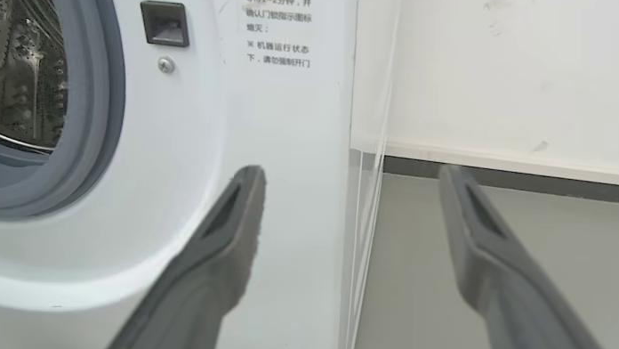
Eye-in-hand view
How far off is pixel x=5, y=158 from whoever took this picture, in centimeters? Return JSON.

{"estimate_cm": 41.3}

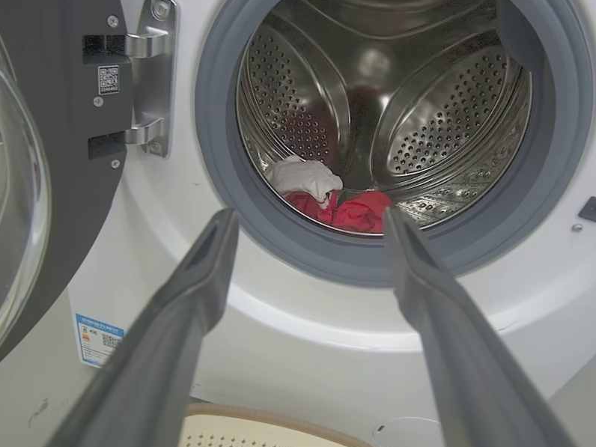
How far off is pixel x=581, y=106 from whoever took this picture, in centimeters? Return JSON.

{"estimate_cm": 27.3}

